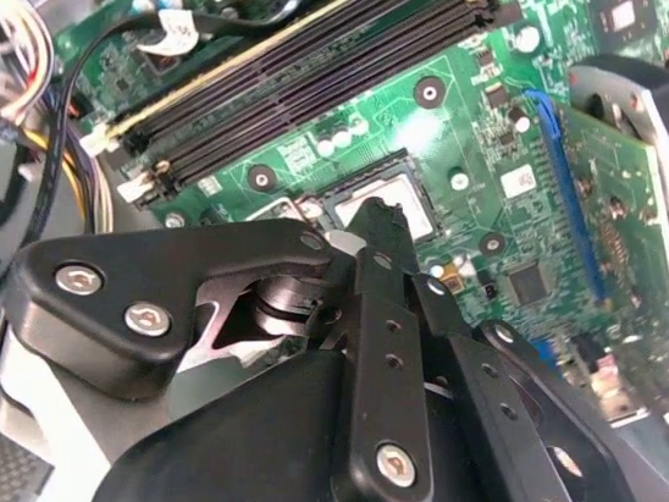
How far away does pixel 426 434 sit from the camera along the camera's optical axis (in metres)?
0.071

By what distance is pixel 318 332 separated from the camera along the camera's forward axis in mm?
109

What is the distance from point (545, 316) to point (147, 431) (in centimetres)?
21.9

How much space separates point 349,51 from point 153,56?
2.75 inches

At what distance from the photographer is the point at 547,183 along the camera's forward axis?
20.5 centimetres

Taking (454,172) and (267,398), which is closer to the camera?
(267,398)

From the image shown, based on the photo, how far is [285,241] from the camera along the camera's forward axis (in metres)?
0.110

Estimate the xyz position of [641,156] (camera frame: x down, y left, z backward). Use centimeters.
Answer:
(-2.5, -8.2, -12.6)

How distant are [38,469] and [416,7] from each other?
18.7cm

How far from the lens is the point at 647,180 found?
0.424 feet

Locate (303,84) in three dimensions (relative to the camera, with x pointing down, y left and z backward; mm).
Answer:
(-61, 11, -179)

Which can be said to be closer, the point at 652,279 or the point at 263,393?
the point at 263,393

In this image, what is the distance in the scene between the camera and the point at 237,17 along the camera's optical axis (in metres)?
0.161

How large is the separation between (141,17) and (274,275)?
11.2 centimetres

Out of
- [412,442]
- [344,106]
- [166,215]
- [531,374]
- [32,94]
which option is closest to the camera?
[412,442]

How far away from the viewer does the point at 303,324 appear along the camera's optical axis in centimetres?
11.2

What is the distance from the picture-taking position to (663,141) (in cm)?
12.3

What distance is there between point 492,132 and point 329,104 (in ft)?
0.221

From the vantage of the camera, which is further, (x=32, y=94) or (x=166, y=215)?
(x=166, y=215)

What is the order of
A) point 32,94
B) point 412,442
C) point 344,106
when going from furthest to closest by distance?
point 344,106 > point 32,94 > point 412,442

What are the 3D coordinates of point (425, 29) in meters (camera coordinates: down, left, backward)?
(-0.078, -0.032, -0.169)

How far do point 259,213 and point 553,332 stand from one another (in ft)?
0.530

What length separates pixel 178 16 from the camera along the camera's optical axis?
6.22 inches
